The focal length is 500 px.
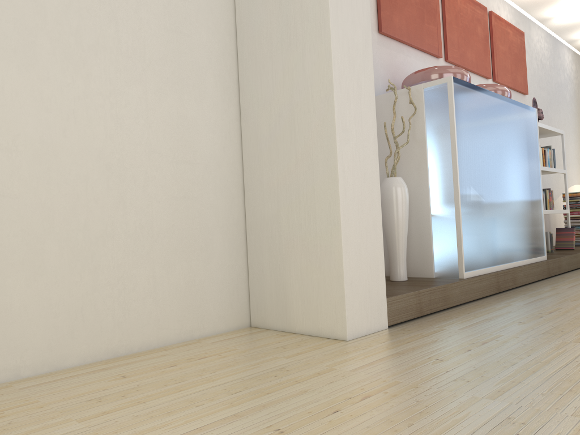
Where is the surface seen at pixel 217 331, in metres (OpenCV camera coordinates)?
(-0.40, 0.63, 2.79)

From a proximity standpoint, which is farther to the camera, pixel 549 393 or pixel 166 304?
pixel 166 304

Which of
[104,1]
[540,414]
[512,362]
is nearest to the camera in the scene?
[540,414]

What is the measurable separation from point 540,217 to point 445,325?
2389mm

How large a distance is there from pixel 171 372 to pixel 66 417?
1.67 feet

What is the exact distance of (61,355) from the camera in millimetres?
2187

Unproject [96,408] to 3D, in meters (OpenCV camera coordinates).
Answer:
(-0.64, 0.63, 1.66)

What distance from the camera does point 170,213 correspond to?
2.61m

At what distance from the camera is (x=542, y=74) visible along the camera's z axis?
271 inches

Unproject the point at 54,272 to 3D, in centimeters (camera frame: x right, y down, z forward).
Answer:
(-102, 24, 219)

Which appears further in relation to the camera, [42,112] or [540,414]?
[42,112]

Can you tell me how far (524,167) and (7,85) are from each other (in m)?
3.90

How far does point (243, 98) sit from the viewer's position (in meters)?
2.96

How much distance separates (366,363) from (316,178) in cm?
97

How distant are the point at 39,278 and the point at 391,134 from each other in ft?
8.61

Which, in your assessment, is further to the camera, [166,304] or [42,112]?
[166,304]

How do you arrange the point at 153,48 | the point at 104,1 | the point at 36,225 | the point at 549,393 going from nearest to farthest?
the point at 549,393 → the point at 36,225 → the point at 104,1 → the point at 153,48

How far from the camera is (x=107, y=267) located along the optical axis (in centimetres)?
236

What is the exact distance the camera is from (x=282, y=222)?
275 cm

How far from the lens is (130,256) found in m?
2.44

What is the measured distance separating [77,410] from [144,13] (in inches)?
75.4

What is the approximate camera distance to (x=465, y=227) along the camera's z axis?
3.47 meters

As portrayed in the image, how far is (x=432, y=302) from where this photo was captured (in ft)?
9.97
